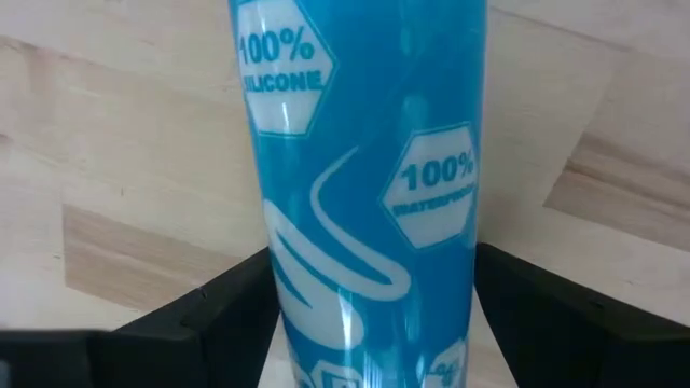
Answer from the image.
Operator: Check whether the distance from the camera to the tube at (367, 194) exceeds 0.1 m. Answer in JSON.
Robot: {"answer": false}
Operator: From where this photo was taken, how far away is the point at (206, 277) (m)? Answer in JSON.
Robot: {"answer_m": 0.121}
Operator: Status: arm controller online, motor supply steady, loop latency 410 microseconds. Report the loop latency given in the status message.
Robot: The loop latency is 410 microseconds.
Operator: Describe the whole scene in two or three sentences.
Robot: A glossy blue tube with white hexagonal labels and a swirling white design runs down the middle of the view. Its labels mention 100% silicone and 100% waterproof. Black gripper fingers reach in on both sides, and light wood with some darker patches fills the background.
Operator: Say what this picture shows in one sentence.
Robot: A shiny blue tube with white printing is seen up close between two black gripper fingers, over a pale wooden surface.
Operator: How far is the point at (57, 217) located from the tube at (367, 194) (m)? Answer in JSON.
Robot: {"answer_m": 0.115}
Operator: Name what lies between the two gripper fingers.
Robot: A blue tube
